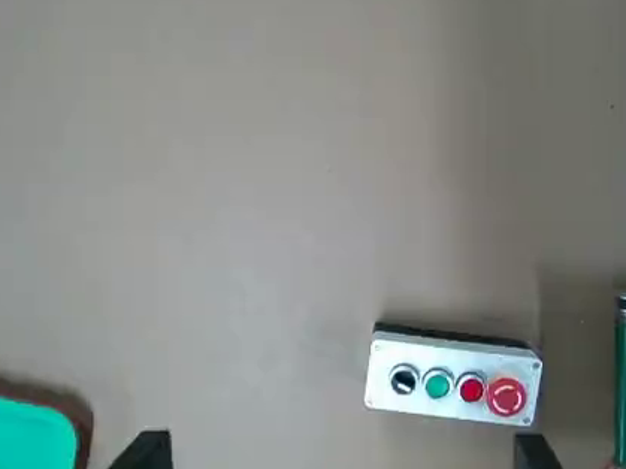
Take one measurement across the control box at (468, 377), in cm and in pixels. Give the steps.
True size ≈ 16.9 cm
Endpoints: (370, 365), (538, 387)
Size in the image = sqrt((538 - 370)^2 + (387 - 365)^2) = 169 px
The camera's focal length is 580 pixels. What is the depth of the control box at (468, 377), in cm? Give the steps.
Distance from the camera = focal length * true size / size in the image = 580 * 16.9 / 169 = 58.0 cm
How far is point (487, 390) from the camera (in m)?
0.57
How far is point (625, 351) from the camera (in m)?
0.58
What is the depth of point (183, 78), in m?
0.60
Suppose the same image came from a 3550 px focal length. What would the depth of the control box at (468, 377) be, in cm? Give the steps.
Distance from the camera = focal length * true size / size in the image = 3550 * 16.9 / 169 = 355.0 cm
